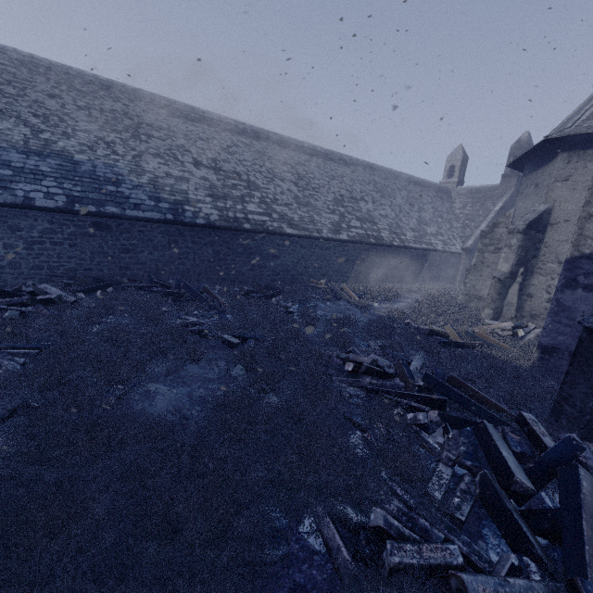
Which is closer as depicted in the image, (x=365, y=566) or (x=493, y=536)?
(x=365, y=566)

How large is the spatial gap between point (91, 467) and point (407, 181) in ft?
92.9

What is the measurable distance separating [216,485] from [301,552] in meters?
1.06

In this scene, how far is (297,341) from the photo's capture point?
756 cm

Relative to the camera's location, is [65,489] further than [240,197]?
No

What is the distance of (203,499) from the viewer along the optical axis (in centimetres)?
279

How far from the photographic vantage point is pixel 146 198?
37.3 ft

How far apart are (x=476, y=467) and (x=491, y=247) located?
13.3 meters

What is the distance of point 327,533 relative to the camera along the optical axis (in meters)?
2.94

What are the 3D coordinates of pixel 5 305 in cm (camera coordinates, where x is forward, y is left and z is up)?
(755, 742, -22)

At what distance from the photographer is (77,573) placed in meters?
2.27

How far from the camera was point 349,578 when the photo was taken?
250 centimetres

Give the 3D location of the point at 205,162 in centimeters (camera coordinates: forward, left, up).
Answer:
(1435, 442, 648)

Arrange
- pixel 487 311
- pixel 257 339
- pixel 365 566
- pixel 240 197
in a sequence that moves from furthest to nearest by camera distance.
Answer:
pixel 240 197 → pixel 487 311 → pixel 257 339 → pixel 365 566

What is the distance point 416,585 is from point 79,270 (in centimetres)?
1211

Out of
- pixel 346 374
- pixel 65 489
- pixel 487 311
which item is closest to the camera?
pixel 65 489

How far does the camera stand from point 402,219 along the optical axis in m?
21.0

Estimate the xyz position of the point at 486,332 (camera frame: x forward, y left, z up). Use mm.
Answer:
(9938, -6382, -1196)

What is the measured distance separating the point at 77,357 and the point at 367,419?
553 cm

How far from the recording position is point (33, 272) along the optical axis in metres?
9.72

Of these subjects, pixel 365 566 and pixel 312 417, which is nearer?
pixel 365 566

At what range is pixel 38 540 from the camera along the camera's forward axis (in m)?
2.45

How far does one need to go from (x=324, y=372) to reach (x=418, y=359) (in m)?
2.73
